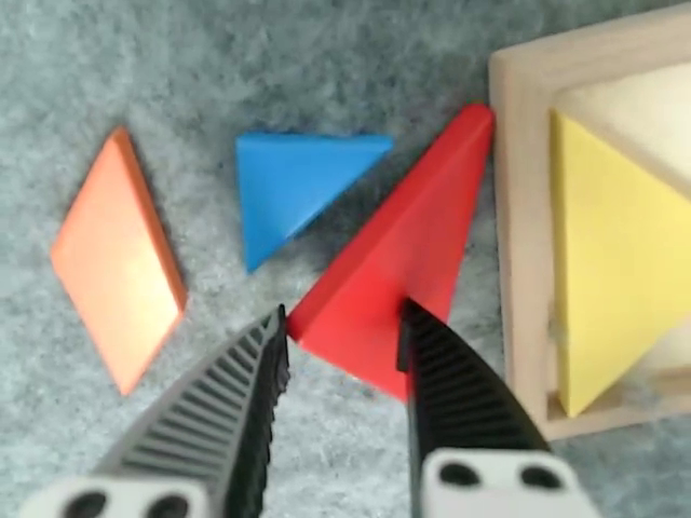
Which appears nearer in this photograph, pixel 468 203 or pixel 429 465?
pixel 429 465

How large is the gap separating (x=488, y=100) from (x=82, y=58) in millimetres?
107

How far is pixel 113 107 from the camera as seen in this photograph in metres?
0.13

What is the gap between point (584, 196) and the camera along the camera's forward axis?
5.26 inches

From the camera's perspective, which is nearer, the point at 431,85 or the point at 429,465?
the point at 429,465

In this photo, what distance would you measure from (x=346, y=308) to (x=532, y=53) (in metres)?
0.08

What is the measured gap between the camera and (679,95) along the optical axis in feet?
0.43

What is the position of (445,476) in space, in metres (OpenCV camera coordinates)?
(0.017, 0.034, 0.076)

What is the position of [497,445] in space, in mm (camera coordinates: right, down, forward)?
(27, 32, 83)

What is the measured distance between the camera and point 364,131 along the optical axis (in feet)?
0.46

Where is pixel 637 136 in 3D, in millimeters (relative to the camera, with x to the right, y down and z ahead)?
(84, -33, 137)

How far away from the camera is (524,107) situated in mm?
125

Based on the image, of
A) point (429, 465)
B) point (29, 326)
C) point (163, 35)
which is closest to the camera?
point (429, 465)

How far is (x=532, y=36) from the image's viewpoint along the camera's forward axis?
0.13m

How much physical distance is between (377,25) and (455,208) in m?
0.05

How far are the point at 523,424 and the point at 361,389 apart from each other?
103 millimetres

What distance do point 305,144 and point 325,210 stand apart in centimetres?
2.7

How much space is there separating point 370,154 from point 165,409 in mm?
82

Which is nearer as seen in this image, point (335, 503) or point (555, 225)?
point (555, 225)

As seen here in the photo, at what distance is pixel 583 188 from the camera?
132mm

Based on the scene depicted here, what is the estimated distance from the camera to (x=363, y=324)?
5.51 inches

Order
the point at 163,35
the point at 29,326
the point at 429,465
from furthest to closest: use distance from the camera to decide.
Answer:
1. the point at 29,326
2. the point at 163,35
3. the point at 429,465

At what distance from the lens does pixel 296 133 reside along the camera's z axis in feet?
0.45
